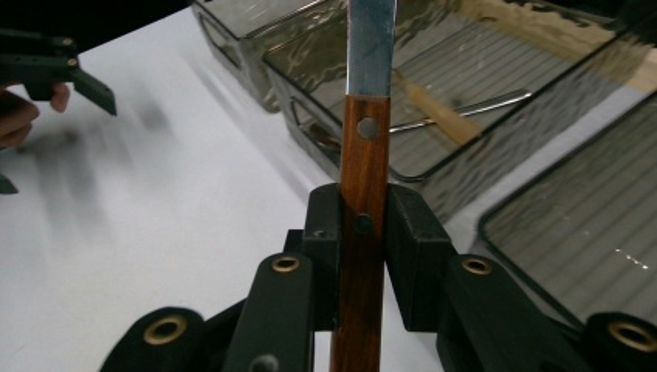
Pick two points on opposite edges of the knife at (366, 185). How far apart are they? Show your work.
Actual size: about 1.2 cm
Edge pixels: (340, 184), (387, 187)
Size in the image = sqrt((387 - 340)^2 + (187 - 184)^2) = 47 px
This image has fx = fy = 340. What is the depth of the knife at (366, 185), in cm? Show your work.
Depth = focal length * actual size / size in the image = 340 * 1.2 / 47 = 8.7 cm
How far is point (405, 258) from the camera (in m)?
0.076
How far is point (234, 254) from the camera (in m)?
0.235
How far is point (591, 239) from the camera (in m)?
0.203
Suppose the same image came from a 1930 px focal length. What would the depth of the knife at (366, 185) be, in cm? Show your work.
Depth = focal length * actual size / size in the image = 1930 * 1.2 / 47 = 49.3 cm
